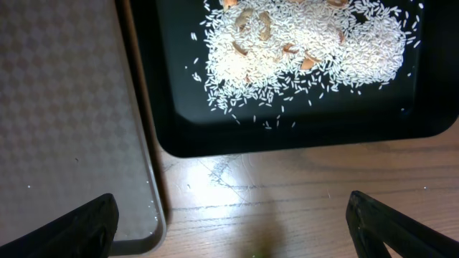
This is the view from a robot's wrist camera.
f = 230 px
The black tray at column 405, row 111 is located 24.2 centimeters from the end effector's fingertips.
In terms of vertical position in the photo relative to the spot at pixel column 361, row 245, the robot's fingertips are further up.
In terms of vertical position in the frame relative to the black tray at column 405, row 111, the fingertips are further down.
